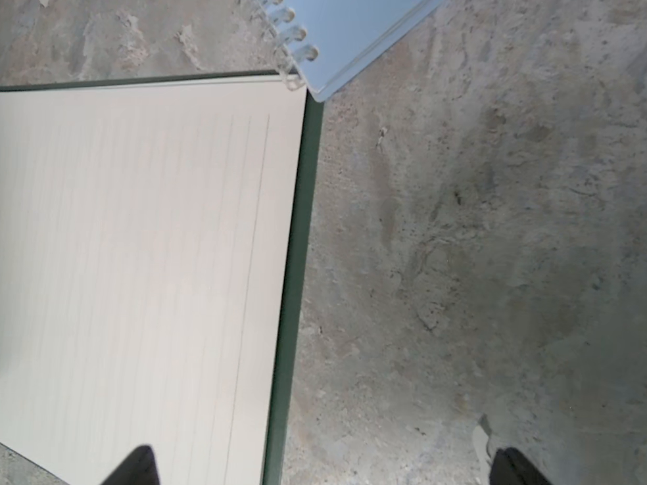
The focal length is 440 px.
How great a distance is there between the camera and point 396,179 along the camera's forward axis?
6.07 inches

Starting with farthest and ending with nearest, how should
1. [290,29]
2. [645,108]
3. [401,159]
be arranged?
[290,29]
[401,159]
[645,108]

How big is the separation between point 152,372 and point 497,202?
0.514 ft

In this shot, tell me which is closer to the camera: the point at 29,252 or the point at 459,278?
the point at 459,278

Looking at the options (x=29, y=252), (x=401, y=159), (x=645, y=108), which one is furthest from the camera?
(x=29, y=252)

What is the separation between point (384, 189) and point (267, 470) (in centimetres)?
10.8

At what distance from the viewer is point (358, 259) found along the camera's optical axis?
0.521ft

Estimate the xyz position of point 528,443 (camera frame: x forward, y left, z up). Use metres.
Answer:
(0.135, -0.060, -0.055)

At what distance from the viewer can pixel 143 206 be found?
0.673 ft

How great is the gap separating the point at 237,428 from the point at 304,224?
0.080 meters

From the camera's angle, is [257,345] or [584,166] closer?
[584,166]

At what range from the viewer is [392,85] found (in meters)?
0.156

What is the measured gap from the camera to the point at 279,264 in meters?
0.172

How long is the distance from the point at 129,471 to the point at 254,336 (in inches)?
3.57

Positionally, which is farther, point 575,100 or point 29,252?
point 29,252

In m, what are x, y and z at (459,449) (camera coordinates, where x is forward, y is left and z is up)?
(0.143, -0.043, -0.060)

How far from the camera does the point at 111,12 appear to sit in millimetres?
223

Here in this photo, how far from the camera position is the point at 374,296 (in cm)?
15.6

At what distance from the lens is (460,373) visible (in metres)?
0.143

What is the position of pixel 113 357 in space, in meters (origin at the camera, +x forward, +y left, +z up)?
(0.208, 0.098, -0.050)

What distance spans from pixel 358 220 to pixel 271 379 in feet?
0.217

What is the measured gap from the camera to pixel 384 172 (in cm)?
15.6

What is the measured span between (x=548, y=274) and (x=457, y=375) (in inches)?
1.58
